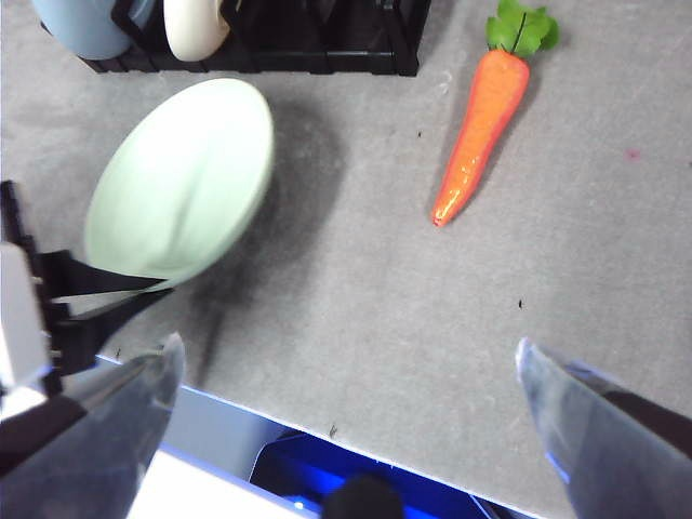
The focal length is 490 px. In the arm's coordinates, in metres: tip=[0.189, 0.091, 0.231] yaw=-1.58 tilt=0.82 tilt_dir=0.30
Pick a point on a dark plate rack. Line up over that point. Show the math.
Dark plate rack: pixel (318, 37)
Going straight down, the gripper lands at: (452, 421)
Error right in the picture ≈ -0.092 m
Error up in the picture ≈ 0.323 m
Picture right, in the arm's axes = (cos(yaw), sin(yaw)) = (cos(-1.58), sin(-1.58)) = (-0.009, -1.000)
Picture up, in the arm's axes = (-sin(yaw), cos(yaw)) = (1.000, -0.009)
Move = error right × picture right + error up × picture up = -0.092 × (-0.009, -1.000) + 0.323 × (1.000, -0.009) = (0.324, 0.089) m
New position = tip + move = (0.189, 0.091) + (0.324, 0.089) = (0.513, 0.180) m
Distance to move = √(0.324² + 0.089²) = 0.336 m
Lined up before the move (within 0.02 m)? 0.336 ≥ 0.02, so no
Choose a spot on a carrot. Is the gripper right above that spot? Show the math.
Carrot: pixel (522, 29)
Going straight down, the gripper lands at: (452, 421)
Error right in the picture ≈ 0.076 m
Error up in the picture ≈ 0.269 m
Picture right, in the arm's axes = (cos(yaw), sin(yaw)) = (cos(-1.58), sin(-1.58)) = (-0.009, -1.000)
Picture up, in the arm's axes = (-sin(yaw), cos(yaw)) = (1.000, -0.009)
Move = error right × picture right + error up × picture up = 0.076 × (-0.009, -1.000) + 0.269 × (1.000, -0.009) = (0.268, -0.078) m
New position = tip + move = (0.189, 0.091) + (0.268, -0.078) = (0.457, 0.013) m
Distance to move = √(0.268² + (-0.078)²) = 0.279 m
Lined up (within 0.02 m)? 0.279 ≥ 0.02, so no
